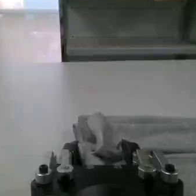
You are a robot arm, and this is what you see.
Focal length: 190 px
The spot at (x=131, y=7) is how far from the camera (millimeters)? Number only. 1404
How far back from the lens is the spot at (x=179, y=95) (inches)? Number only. 15.0
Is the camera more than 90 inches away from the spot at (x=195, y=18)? No
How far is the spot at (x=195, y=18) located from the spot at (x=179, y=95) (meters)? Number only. 1.274
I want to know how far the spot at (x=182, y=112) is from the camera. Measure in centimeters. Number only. 31.9
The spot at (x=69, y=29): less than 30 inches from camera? No
